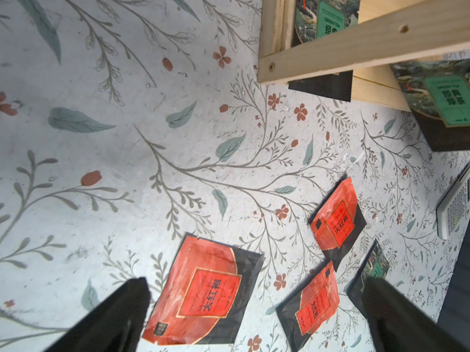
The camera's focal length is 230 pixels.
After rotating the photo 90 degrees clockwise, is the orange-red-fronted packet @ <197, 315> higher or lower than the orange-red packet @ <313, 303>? higher
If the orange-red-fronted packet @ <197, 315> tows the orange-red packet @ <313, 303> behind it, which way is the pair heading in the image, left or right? left
